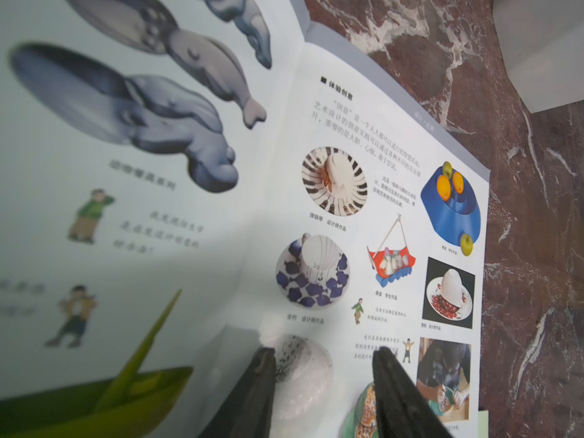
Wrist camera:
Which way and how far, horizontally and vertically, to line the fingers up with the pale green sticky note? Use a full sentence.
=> The end effector points straight at the pale green sticky note after shifting 11.5 cm to the right and 11.2 cm down.
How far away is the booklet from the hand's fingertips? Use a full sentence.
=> Measured at the fingertips, my distance to the booklet is 6.9 cm.
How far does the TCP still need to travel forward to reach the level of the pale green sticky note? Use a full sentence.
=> The approach-axis offset between the TCP and the pale green sticky note is 3.3 cm.
